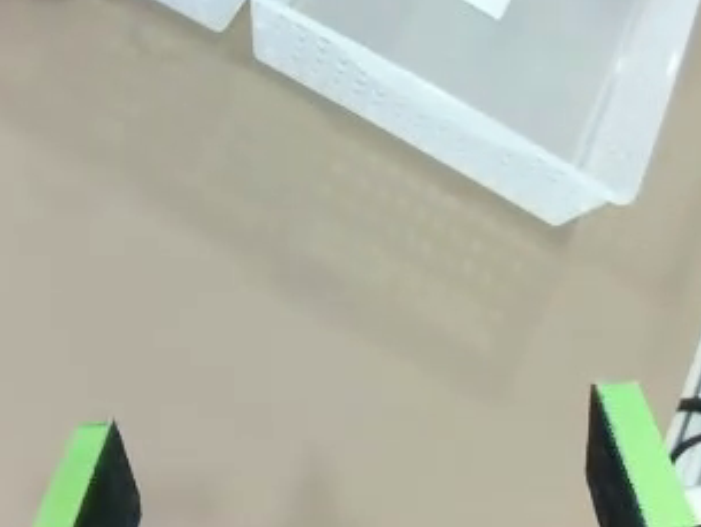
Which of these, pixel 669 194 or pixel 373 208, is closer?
pixel 373 208

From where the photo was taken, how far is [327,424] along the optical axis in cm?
40.1

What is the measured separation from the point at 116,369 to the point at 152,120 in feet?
0.431

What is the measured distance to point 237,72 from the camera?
0.440 metres

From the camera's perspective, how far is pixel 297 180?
0.431 metres

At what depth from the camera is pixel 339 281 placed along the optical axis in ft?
1.380

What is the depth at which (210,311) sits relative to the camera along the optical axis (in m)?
0.405

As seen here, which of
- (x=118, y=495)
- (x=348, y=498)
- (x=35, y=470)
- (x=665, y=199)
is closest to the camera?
(x=118, y=495)

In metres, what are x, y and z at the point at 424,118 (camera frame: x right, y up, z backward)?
(0.037, 0.071, -0.408)

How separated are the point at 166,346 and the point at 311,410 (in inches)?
3.02

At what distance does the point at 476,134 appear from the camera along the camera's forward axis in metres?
0.388

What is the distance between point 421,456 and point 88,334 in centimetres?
17.4

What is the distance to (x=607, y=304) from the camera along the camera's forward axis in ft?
1.464

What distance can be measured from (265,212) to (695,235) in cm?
25.3

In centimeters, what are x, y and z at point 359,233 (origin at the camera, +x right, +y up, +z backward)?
(0.5, 1.5, -43.0)

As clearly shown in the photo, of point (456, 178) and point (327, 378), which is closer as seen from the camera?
point (327, 378)

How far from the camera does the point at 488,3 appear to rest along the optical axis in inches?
18.94

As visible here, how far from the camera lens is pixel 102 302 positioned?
395 mm

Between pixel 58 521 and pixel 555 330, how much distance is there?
0.357m

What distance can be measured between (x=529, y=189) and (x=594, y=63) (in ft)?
0.390

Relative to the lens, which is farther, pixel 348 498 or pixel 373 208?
pixel 373 208

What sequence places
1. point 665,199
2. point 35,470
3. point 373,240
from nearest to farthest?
1. point 35,470
2. point 373,240
3. point 665,199

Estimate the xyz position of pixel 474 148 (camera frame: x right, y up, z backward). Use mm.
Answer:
(63, 57, -412)
